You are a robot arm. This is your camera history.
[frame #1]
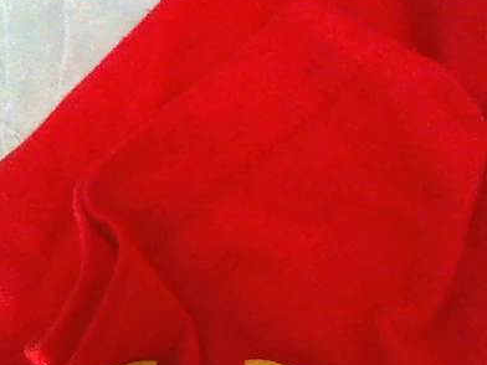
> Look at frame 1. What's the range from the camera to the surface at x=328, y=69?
approx. 103 millimetres
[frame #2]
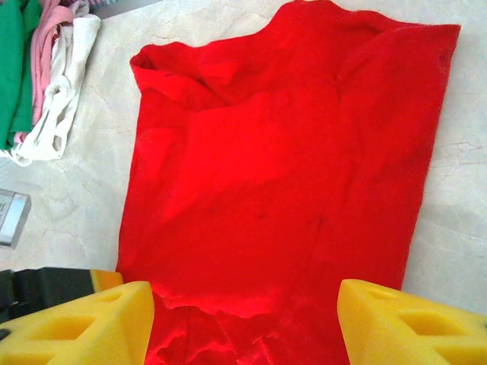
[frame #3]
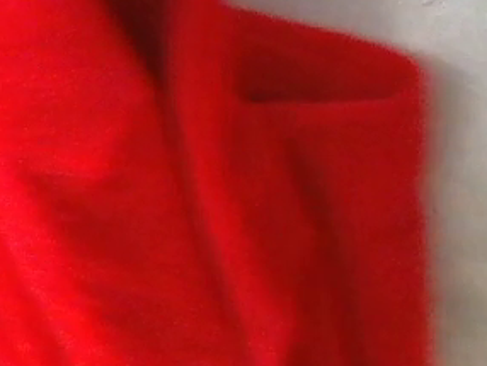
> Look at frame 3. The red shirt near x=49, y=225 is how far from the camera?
approx. 114 millimetres
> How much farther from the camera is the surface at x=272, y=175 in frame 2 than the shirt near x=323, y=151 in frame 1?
114 millimetres
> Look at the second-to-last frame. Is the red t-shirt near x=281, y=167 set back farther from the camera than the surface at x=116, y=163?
nope
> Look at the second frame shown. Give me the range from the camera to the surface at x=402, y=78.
approx. 174 millimetres
